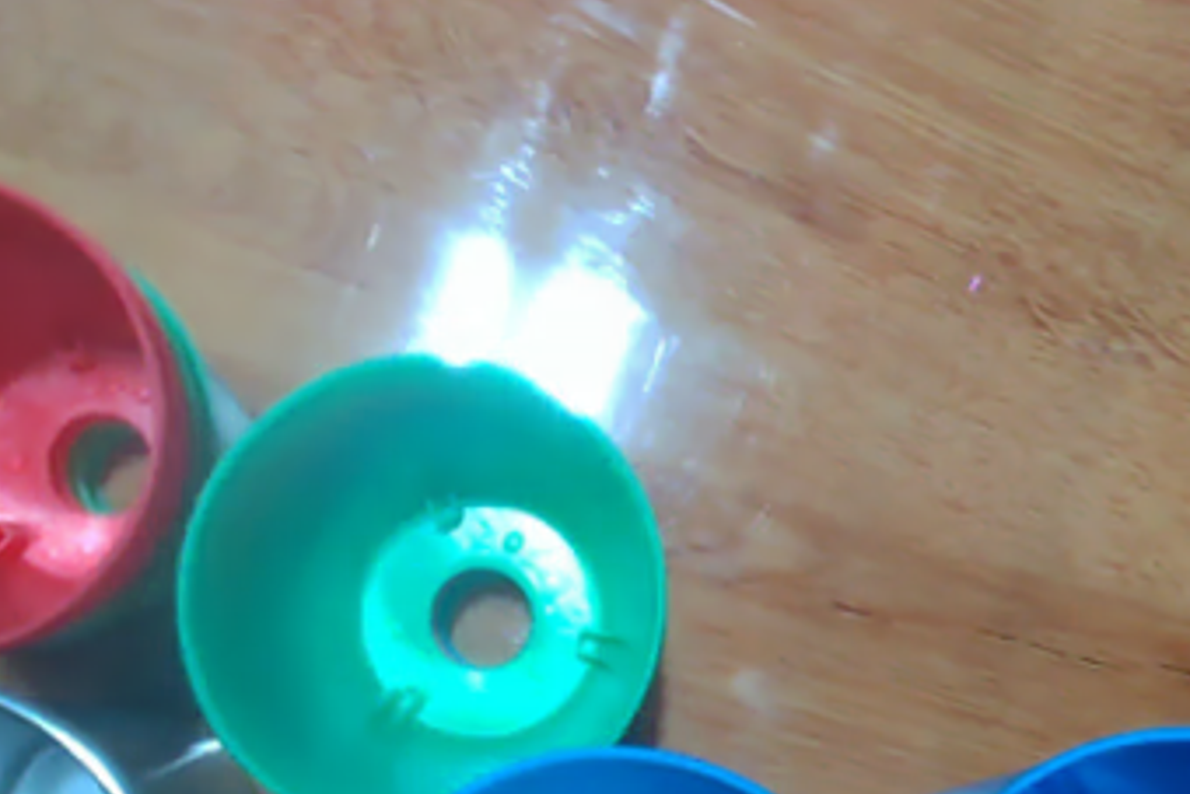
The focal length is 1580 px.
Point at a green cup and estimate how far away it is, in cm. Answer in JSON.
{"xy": [418, 498], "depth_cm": 33.4}
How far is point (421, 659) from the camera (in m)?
0.347
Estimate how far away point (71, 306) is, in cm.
30.8
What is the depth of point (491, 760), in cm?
34.0
